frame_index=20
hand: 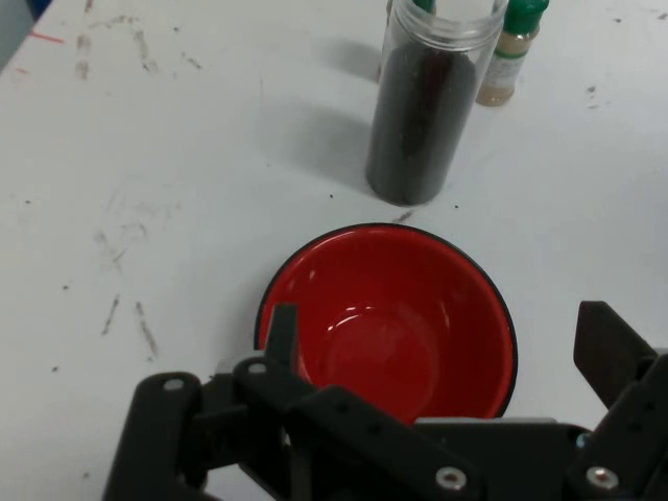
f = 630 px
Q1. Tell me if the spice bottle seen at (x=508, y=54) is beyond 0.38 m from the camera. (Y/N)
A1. Y

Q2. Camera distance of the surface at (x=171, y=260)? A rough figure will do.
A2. 0.46 m

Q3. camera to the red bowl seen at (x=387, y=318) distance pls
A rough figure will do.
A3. 0.43 m

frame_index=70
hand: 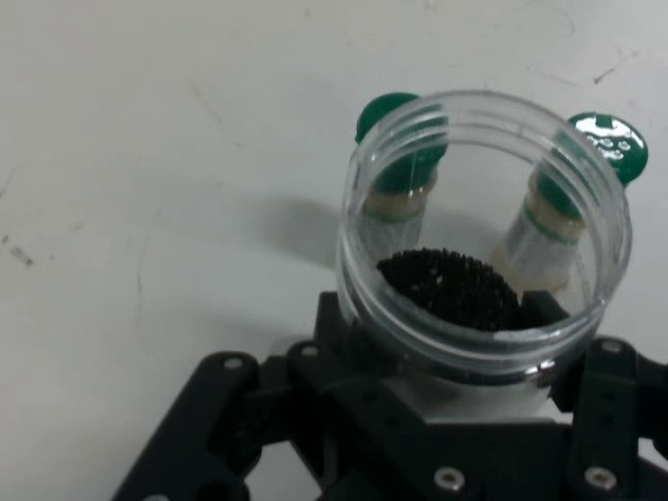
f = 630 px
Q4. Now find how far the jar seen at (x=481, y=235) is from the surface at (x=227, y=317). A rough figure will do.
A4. 0.14 m

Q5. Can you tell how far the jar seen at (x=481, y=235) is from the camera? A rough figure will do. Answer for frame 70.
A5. 0.35 m

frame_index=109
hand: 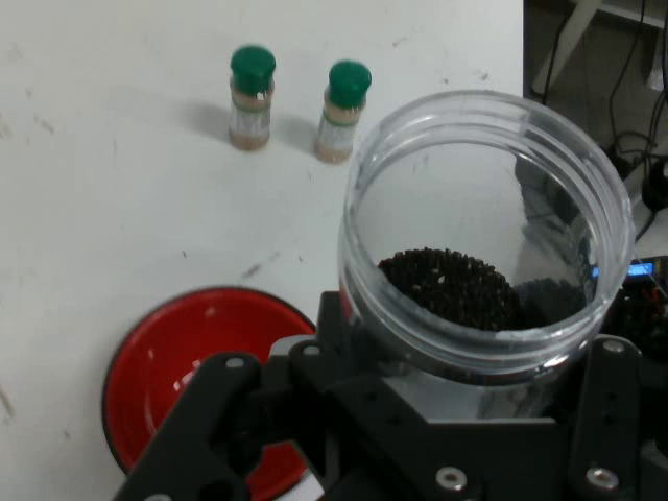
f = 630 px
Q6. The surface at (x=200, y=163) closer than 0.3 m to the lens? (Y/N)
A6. N

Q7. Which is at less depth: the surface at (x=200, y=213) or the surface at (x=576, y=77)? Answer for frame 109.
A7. the surface at (x=200, y=213)

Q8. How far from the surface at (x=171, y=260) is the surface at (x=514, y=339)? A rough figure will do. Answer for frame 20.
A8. 0.24 m

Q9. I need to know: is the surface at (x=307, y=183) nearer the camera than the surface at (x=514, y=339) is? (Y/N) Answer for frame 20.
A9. N

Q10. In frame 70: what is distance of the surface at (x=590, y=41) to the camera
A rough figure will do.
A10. 0.44 m

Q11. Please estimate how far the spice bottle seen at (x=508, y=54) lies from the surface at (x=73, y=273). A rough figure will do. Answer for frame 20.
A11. 0.36 m

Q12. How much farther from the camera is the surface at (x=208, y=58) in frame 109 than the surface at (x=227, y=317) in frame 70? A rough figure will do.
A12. 0.33 m

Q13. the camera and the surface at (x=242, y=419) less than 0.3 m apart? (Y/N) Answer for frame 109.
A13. Y

